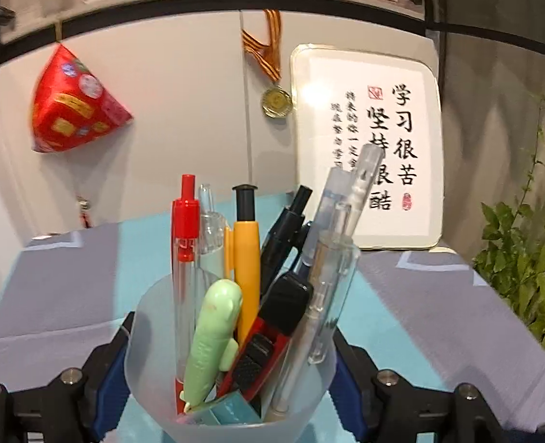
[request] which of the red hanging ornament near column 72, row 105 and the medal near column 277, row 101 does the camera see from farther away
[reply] The medal
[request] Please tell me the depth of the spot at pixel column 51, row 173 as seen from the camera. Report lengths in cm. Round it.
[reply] 49 cm
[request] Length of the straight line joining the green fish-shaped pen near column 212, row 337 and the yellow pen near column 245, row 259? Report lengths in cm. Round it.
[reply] 3 cm
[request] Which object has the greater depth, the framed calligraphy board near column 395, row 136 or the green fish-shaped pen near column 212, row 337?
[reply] The framed calligraphy board
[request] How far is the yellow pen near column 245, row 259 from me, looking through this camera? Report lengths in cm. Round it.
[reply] 10 cm
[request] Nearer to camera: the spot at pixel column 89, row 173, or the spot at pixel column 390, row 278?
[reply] The spot at pixel column 390, row 278
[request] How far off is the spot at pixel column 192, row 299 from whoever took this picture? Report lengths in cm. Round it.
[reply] 10 cm
